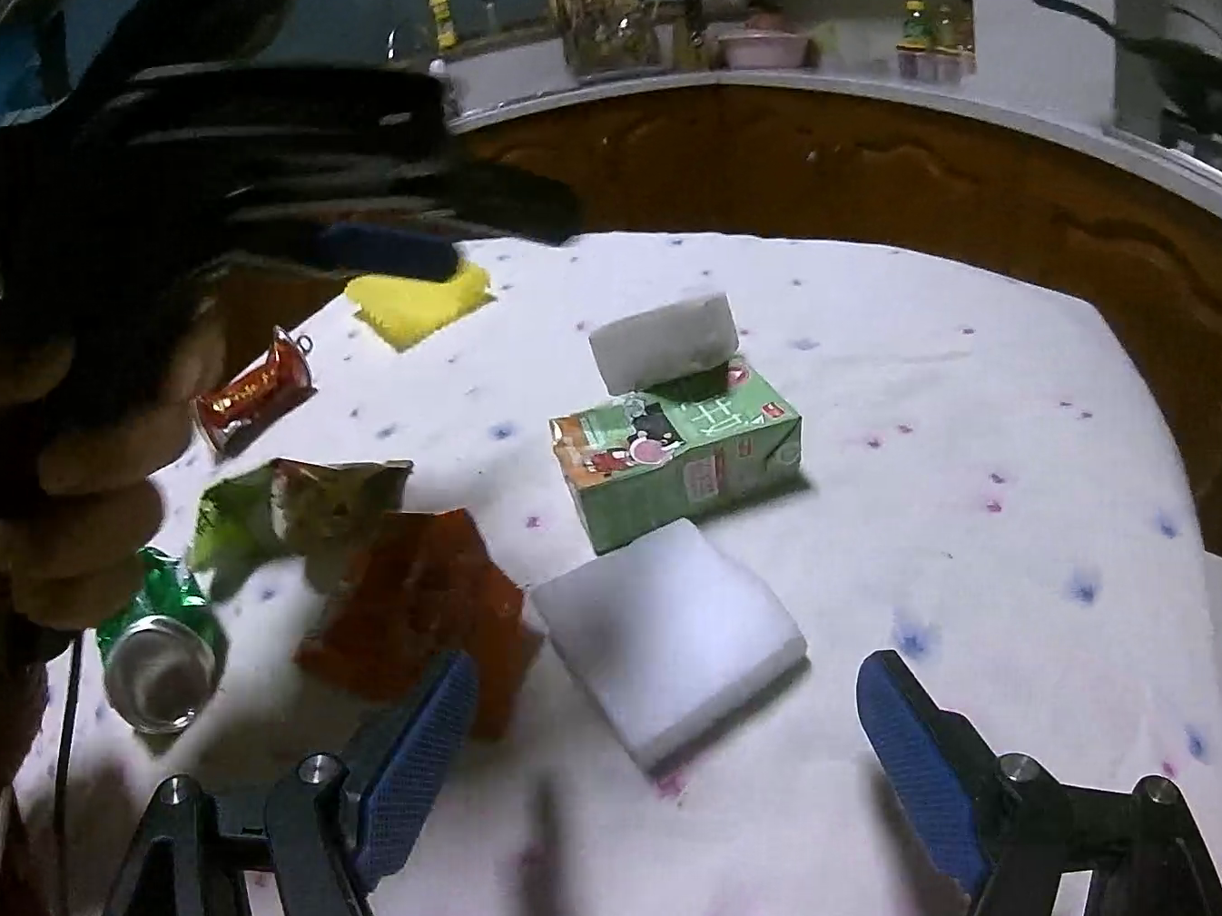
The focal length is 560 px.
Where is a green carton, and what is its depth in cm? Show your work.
Pixel: (650, 458)
Endpoints: (570, 489), (789, 404)
Size in the image = √((789 - 570)² + (489 - 404)²) = 235 px
Actual size ≈ 8.7 cm
Distance = focal length × actual size / size in the image = 560 × 8.7 / 235 = 20.7 cm
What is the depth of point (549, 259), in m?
0.43
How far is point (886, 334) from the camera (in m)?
0.29
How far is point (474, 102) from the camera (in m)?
1.32
